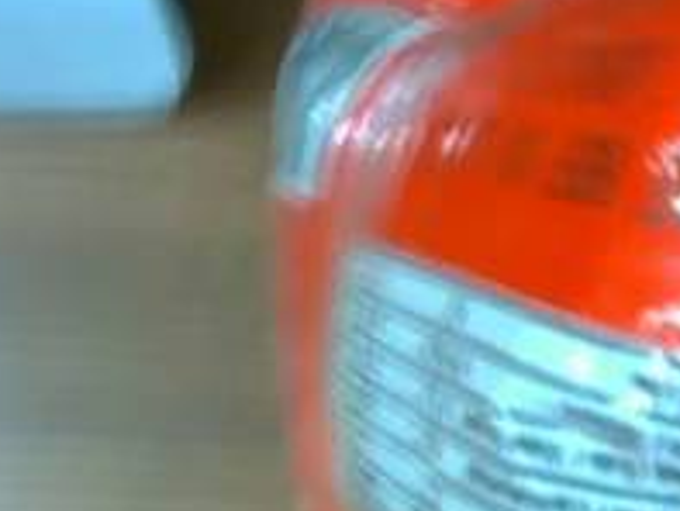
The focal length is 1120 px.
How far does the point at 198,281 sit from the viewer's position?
292mm

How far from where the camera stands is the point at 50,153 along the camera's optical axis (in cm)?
31.0

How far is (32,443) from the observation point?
27.9 centimetres

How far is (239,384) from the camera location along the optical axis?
11.02 inches

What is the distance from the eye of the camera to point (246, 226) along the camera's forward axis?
0.297m

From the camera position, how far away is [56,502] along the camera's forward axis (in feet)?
0.893

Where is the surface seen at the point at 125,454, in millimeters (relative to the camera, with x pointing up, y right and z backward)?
(-47, -48, -275)

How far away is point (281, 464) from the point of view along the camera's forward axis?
27.0 cm

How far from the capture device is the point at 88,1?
264 millimetres

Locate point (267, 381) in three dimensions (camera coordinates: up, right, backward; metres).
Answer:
(-0.031, -0.016, -0.279)

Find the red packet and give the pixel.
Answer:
(609, 346)
